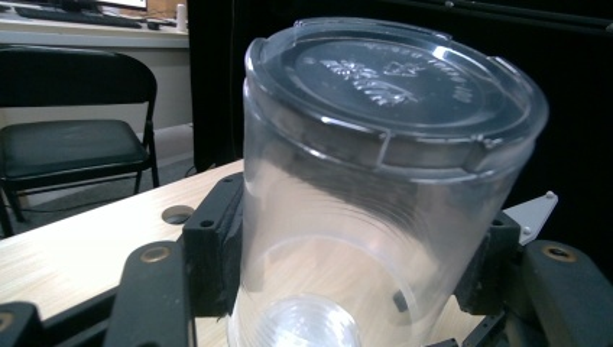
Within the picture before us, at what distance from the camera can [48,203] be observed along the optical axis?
139.4cm

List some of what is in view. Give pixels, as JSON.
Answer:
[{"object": "thin clear cup", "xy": [376, 188]}]

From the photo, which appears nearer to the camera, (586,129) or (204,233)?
(204,233)

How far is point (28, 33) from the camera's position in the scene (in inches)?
44.01

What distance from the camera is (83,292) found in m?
0.34

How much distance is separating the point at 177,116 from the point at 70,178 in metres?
0.95

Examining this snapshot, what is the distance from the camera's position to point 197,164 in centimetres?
164.2

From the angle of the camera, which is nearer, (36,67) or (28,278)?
(28,278)

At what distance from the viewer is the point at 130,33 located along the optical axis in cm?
139.8

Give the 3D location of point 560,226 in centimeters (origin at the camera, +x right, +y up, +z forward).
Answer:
(72.8, -15.1, 89.4)

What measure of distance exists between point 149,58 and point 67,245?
1467mm

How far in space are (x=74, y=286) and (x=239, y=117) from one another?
125.7 cm

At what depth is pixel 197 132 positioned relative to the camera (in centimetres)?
155.7

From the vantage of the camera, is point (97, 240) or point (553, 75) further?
point (553, 75)

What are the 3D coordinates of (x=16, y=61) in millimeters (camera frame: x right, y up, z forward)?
(-749, 290, 806)

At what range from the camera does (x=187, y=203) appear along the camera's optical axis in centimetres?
50.8

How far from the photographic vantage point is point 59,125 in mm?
1163

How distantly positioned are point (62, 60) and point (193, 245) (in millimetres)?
1062
